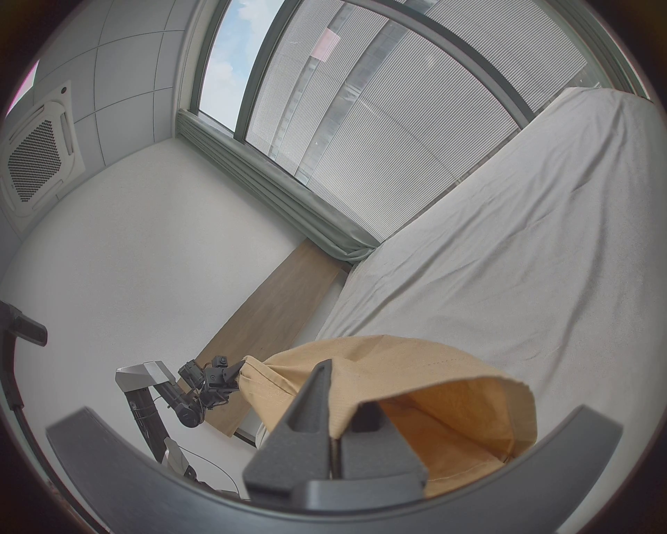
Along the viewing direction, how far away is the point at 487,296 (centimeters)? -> 31.2
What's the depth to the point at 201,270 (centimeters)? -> 102.0
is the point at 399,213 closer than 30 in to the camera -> no
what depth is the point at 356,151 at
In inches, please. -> 43.6
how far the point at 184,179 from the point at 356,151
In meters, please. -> 1.511
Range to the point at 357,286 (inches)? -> 44.0
